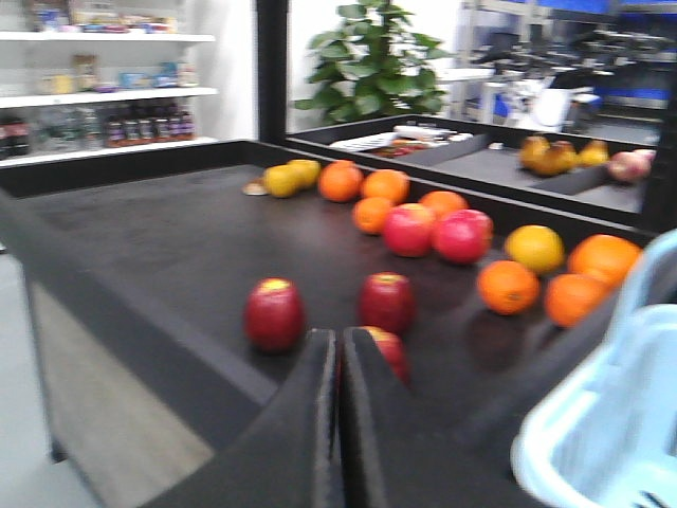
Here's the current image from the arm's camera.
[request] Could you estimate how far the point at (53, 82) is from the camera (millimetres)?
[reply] 2676
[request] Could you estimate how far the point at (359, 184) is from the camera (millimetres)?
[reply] 1215
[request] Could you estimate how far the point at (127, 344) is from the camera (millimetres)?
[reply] 617
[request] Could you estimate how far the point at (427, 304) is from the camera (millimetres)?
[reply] 744
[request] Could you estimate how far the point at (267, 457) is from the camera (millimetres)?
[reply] 69
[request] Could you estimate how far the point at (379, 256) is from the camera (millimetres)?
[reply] 910
